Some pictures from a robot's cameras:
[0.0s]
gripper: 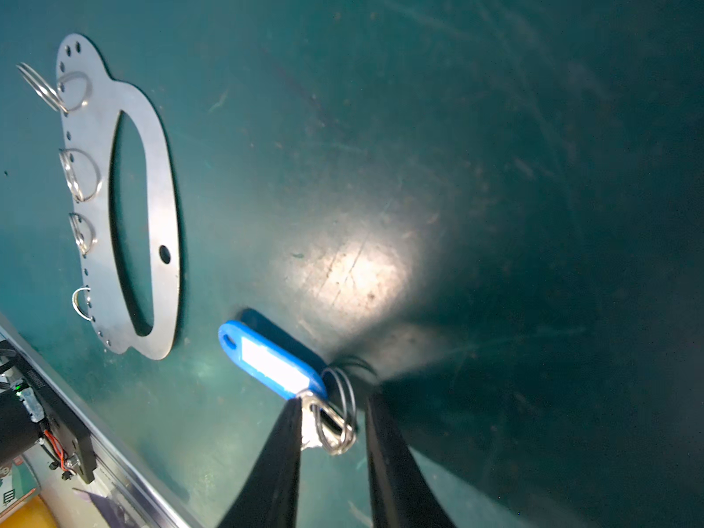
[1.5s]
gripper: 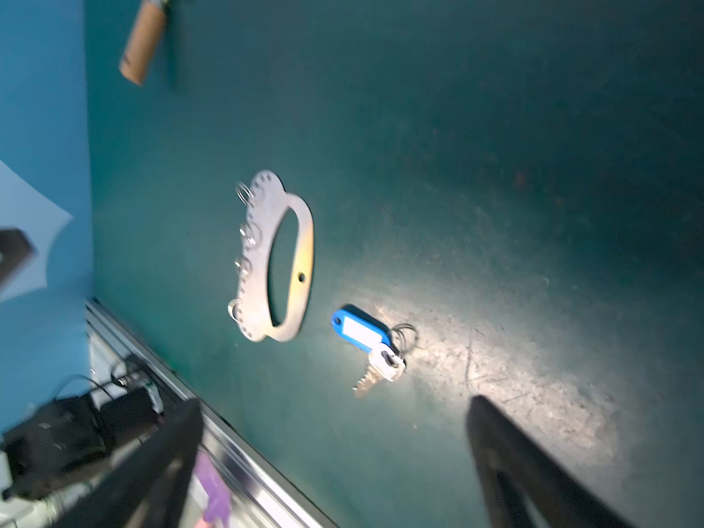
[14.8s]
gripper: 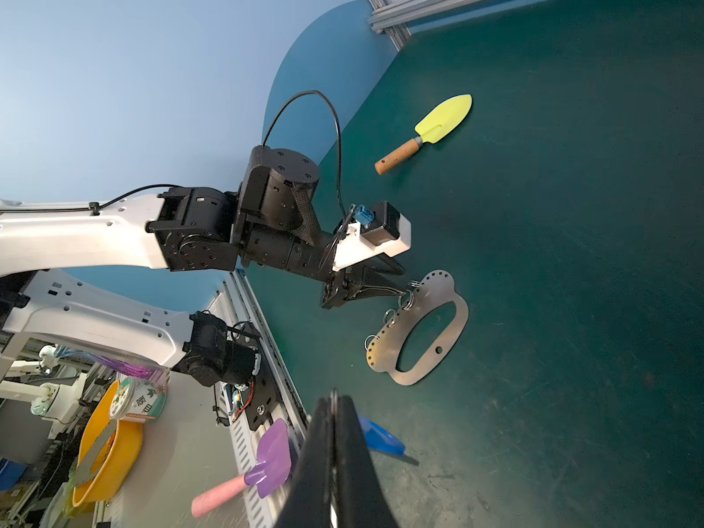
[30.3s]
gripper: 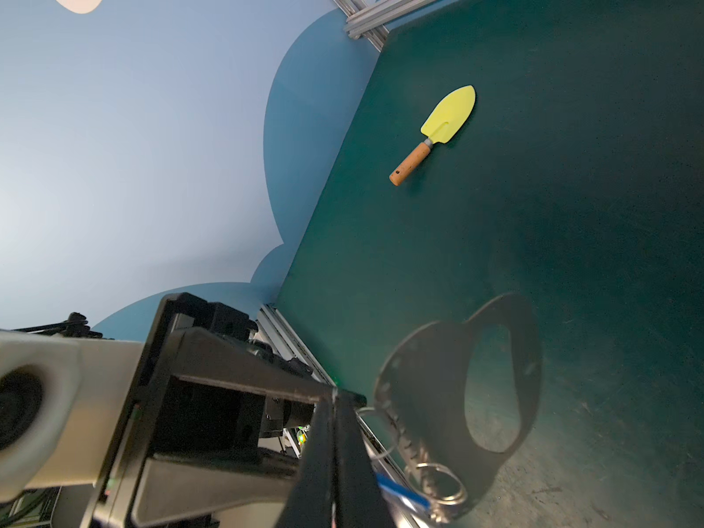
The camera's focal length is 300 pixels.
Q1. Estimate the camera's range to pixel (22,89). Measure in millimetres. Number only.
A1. 415

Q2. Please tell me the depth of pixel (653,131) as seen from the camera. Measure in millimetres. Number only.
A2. 317

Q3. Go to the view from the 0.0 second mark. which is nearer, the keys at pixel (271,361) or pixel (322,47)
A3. pixel (322,47)

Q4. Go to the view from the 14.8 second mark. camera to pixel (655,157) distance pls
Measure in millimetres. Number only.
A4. 306

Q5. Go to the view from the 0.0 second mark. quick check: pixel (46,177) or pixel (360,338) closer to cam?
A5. pixel (360,338)

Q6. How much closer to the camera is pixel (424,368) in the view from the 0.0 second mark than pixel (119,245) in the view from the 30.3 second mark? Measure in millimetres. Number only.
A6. 474

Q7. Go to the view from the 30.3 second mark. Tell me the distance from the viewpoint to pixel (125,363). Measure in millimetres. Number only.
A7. 122

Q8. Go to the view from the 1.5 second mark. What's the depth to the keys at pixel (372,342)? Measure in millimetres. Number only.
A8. 219

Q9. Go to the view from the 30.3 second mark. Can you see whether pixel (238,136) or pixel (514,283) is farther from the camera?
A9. pixel (238,136)

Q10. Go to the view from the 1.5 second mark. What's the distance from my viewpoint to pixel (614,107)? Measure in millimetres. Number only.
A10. 137

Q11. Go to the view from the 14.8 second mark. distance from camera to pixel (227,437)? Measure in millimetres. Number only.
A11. 512

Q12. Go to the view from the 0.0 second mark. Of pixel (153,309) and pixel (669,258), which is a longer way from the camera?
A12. pixel (153,309)

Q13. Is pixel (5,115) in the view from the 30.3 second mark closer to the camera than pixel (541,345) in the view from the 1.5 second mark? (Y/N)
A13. N

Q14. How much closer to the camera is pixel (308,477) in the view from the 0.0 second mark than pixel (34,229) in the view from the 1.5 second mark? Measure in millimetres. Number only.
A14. 352

